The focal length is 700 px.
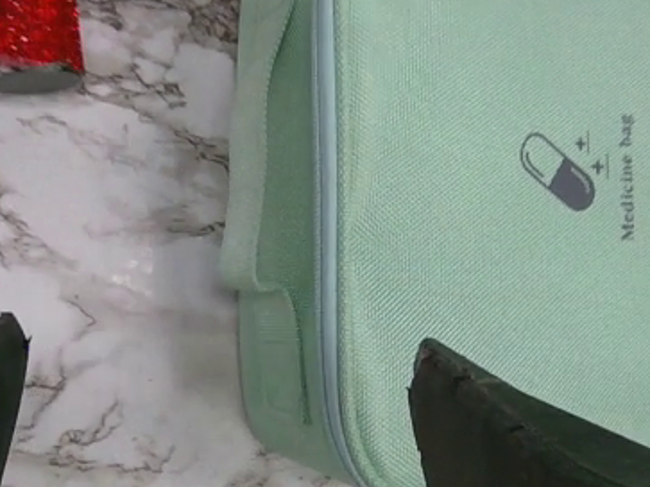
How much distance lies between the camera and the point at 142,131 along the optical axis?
298 millimetres

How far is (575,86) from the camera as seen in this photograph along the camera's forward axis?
0.294 m

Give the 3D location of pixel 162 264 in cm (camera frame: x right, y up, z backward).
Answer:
(-7.0, -0.9, -29.6)

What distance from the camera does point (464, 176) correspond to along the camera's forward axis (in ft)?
0.866

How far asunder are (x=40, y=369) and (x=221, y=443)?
85mm

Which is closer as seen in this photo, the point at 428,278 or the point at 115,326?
the point at 428,278

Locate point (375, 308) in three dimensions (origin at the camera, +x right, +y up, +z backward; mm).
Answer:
(16, -22, -241)

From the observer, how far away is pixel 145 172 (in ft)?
0.973

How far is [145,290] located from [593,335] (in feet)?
0.595

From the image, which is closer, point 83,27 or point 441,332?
point 441,332

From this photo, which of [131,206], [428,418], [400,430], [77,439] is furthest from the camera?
[131,206]

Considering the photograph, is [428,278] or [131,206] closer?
[428,278]

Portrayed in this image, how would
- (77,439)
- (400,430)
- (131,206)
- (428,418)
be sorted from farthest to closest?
(131,206)
(77,439)
(400,430)
(428,418)

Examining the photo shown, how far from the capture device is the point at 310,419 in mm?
250

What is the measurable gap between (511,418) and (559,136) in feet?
0.683

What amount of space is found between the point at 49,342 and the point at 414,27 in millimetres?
184

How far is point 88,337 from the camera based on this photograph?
0.911 ft

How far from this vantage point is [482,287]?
26.4 cm

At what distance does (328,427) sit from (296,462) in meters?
0.092

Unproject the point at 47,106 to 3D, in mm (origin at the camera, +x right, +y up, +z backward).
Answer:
(-114, 57, -278)

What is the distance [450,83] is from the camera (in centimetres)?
26.4

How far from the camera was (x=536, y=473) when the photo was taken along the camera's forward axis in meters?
0.090

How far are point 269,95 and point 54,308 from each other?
12.2 cm
